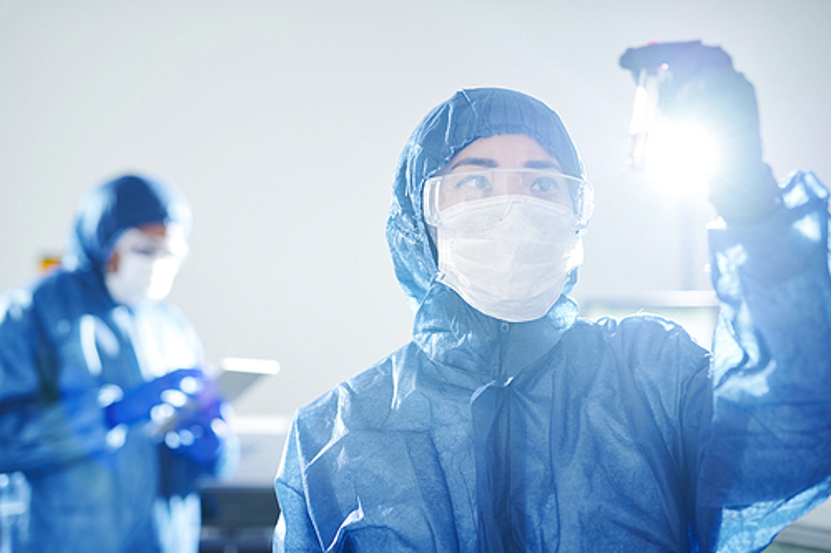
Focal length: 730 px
1. Given 60 cm, is the clear safety goggles @ (507, 185) nearer the camera than that?
No.
2. Tell me how far into the scene the blue protective hood @ (439, 153) sits, measured from the camera.
Roughly 74.3 cm.
3. Compute the depth of the spot at (15, 439) in camera coordinates.
Roughly 102.0 cm.
4. Give me the range from the camera to the background person's hood @ (120, 218).
Roughly 122.0 cm.
5. Is the spot at (133, 351) further away from the camera than the spot at (358, 445)?
Yes.
6. Give me the depth of the spot at (808, 137).
Roughly 171.9 cm.
7. The background person's hood @ (120, 218) is how far from the blue protective hood @ (439, 153)?
Roughly 70.3 cm.
8. Between the clear safety goggles @ (507, 185) and the spot at (808, 137), what's the distance?
Roughly 132.9 cm.
